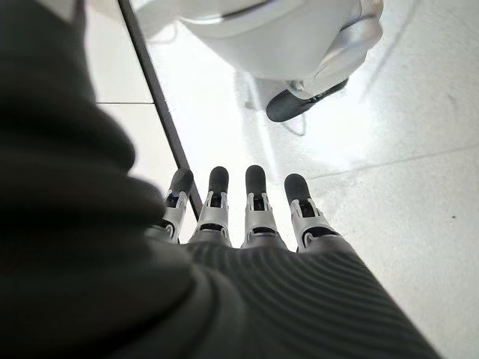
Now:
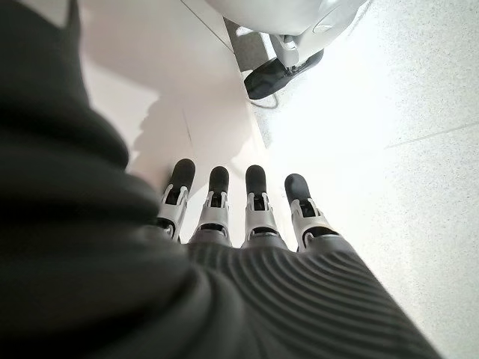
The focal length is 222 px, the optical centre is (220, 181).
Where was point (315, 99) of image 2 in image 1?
[235, 138]
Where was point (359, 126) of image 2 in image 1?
[268, 162]
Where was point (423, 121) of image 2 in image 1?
[315, 163]
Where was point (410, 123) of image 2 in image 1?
[305, 163]
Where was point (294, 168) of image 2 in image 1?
hidden
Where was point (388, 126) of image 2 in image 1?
[289, 164]
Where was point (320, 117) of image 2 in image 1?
[239, 152]
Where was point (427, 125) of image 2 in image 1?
[318, 166]
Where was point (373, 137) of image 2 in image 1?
[279, 172]
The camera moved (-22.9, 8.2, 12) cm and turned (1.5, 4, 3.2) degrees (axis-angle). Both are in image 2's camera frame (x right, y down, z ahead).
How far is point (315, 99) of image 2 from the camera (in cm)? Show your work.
Match in image 1: (235, 138)
Lens distortion: small
Without the rotation = (235, 138) rotated by (-1.5, -4, -3.2) degrees = (217, 144)
Shift in x = 217 - 315 = -98 px
Pixels from centre = 217 - 220 = -3 px
Depth = (focal length × move right - pixels from centre × move ahead) / shift = (222 × (-22.9) - (-3) × 12) / (-98) = (-5083.8 - (-36)) / (-98) = -5047.8 / (-98) = 51.5 cm
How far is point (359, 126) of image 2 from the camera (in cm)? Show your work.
Match in image 1: (268, 162)
Lens distortion: small
Without the rotation = (268, 162) rotated by (-1.5, -4, -3.2) degrees = (251, 166)
Shift in x = 251 - 359 = -108 px
Pixels from centre = 251 - 220 = 31 px
Depth = (focal length × move right - pixels from centre × move ahead) / shift = (222 × (-22.9) - 31 × 12) / (-108) = (-5083.8 - 372) / (-108) = -5455.8 / (-108) = 50.5 cm
